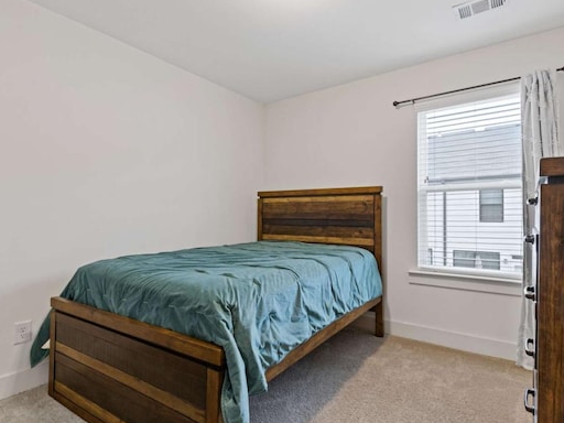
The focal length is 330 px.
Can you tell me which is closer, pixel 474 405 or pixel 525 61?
pixel 474 405

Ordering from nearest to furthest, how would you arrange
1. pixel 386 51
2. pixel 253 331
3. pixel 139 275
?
pixel 253 331, pixel 139 275, pixel 386 51

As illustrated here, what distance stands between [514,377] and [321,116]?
2661 mm

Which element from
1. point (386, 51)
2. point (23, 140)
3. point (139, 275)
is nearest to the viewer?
point (139, 275)

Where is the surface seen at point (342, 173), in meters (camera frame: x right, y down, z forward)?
(0.59, -0.37, 3.24)

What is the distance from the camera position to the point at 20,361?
6.58 feet

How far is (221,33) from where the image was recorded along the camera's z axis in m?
2.39

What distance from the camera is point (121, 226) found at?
2495 millimetres

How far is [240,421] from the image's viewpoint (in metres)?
1.16

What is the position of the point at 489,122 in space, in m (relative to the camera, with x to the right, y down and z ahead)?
(1.60, -0.68, 2.52)

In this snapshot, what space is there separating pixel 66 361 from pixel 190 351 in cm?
101

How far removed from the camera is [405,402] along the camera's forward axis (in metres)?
1.82

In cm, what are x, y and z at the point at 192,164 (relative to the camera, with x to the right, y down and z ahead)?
(-82, -43, 305)

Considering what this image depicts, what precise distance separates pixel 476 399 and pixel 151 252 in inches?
95.0

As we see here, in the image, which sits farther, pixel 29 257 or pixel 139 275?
pixel 29 257

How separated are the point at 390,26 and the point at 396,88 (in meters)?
0.74

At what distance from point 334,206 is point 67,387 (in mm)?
2321

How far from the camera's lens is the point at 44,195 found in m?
2.11

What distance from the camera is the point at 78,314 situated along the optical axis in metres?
1.74

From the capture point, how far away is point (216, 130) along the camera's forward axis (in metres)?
3.31

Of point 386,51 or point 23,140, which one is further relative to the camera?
point 386,51

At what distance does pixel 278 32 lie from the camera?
7.79 feet

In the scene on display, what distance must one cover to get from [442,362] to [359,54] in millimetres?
2419
